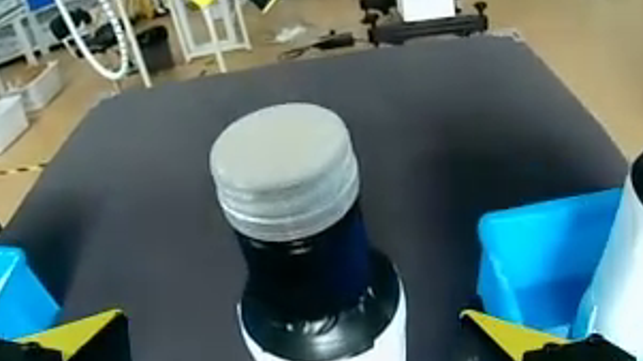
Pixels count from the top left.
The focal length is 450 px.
the grey cap at pixel x=283, y=165 or the bottle at pixel x=321, y=308 farther away = the bottle
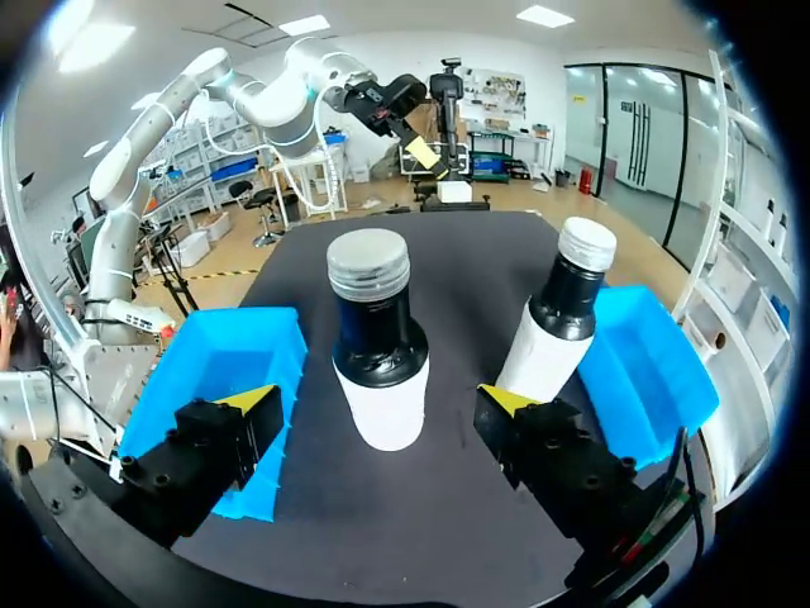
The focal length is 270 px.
the cap at pixel x=367, y=260 or the bottle at pixel x=552, y=341 farther away = the bottle
